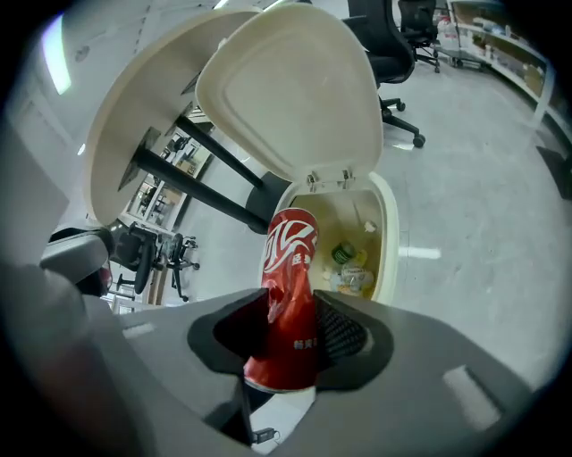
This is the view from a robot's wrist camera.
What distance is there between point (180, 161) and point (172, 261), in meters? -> 1.734 meters
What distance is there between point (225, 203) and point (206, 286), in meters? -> 0.986 meters
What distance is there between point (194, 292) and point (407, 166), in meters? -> 1.957 meters
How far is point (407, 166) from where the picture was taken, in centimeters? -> 50.1 centimeters
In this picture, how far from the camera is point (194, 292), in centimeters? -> 114.9 centimeters
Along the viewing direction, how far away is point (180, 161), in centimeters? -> 180.4 centimeters
